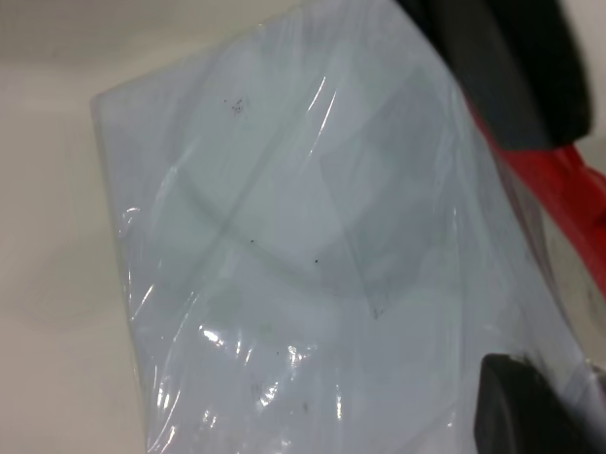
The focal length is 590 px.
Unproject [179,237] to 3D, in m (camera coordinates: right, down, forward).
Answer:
(-0.060, 0.005, 0.286)

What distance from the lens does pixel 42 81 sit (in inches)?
15.09

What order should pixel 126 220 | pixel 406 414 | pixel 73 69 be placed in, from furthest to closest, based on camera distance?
pixel 73 69 > pixel 126 220 > pixel 406 414

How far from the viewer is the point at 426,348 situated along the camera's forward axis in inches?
9.13

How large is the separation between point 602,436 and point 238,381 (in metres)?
0.162

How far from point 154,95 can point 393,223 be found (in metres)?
0.158

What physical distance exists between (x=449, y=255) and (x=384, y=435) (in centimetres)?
7.7

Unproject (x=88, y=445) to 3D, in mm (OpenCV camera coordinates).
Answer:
(-94, 96, 259)

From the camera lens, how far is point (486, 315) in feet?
0.748

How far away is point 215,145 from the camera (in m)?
0.300

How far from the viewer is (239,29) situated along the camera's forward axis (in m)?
0.360

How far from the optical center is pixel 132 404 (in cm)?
26.4

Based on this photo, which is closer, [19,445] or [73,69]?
[19,445]

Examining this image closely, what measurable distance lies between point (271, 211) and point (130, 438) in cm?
11.7

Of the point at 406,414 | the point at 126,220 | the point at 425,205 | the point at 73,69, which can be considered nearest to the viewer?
the point at 406,414

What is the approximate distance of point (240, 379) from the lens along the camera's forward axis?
24.6 cm

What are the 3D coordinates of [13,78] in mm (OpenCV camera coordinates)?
(-191, -98, 392)

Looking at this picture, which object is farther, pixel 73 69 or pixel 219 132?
pixel 73 69

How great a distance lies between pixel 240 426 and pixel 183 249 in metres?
0.089

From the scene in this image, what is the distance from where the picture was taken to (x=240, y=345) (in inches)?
9.93

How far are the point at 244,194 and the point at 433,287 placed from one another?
0.101 meters

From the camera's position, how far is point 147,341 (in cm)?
27.4
